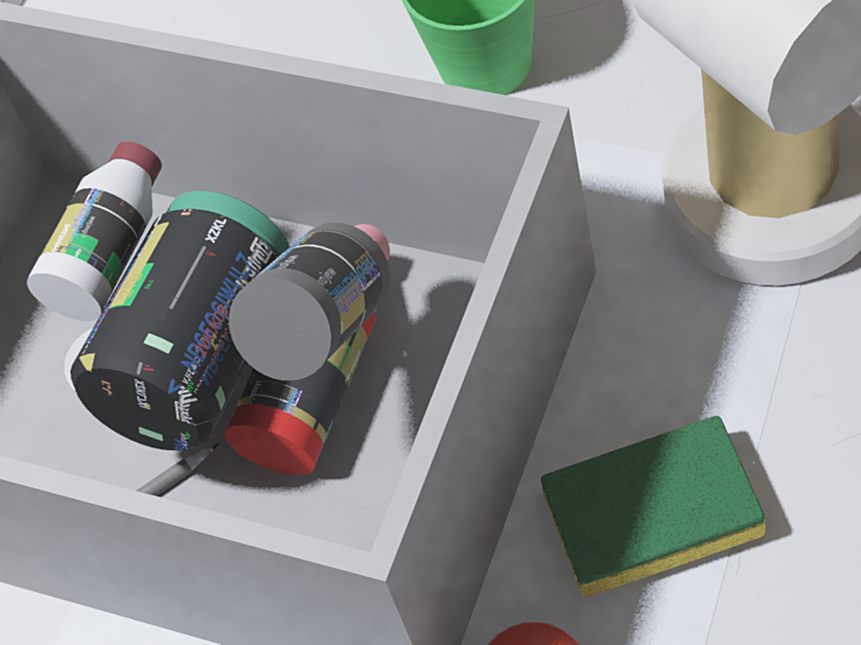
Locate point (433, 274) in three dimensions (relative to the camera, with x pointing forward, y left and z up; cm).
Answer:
(130.6, -0.2, 3.1)

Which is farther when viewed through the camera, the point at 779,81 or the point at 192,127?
the point at 192,127

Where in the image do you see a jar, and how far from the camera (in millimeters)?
(176, 323), 1156 millimeters

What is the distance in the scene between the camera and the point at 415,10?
134.6 cm

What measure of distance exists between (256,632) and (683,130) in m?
0.416

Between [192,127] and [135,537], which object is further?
[192,127]

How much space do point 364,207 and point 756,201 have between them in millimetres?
245

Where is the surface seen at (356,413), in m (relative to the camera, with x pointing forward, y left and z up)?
(1.261, 0.045, -0.056)

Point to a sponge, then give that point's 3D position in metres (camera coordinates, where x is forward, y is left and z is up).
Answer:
(653, 505), at (1.173, -0.127, -0.105)

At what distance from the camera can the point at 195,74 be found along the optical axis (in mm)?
1230

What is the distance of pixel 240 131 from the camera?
126.8cm

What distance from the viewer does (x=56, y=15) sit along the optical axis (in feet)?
4.090

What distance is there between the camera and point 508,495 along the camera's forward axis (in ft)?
3.951

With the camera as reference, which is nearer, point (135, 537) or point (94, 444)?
point (135, 537)

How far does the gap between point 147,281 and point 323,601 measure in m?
0.225

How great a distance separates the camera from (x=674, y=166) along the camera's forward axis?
4.203 feet

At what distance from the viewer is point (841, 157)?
4.150ft

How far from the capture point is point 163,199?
1372 mm

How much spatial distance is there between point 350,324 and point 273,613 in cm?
16.3
